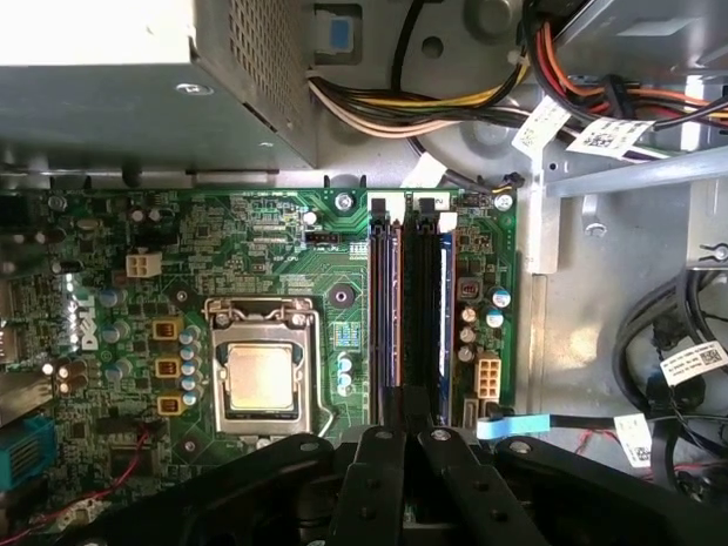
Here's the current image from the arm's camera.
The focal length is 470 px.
The point at (268, 376) appears at a camera distance of 216 millimeters.
The estimated depth of the point at (473, 140) from the camera is 218 millimeters.
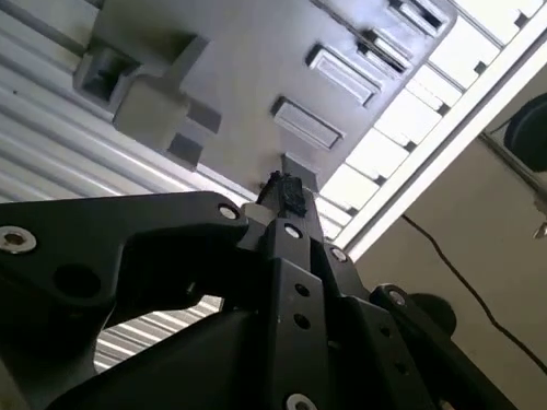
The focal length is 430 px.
The point at (172, 3) appears at a camera distance of 306 millimeters.
The estimated depth of the point at (484, 140) from the camera is 668 millimeters.
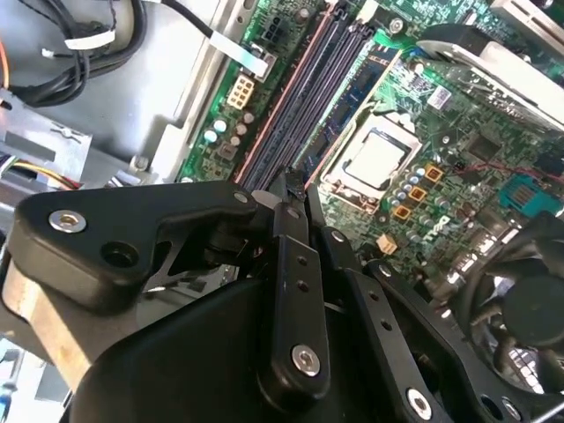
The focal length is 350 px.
The point at (66, 171) appears at a camera distance of 205 millimeters.
The estimated depth of the point at (420, 380) from the camera is 70 millimeters.
